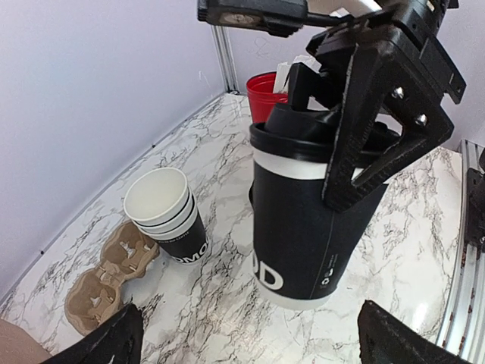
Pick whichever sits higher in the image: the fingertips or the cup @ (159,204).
the cup @ (159,204)
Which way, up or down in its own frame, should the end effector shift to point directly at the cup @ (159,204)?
down
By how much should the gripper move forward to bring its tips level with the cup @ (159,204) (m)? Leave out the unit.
0.254
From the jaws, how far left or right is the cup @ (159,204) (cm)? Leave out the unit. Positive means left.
13.0
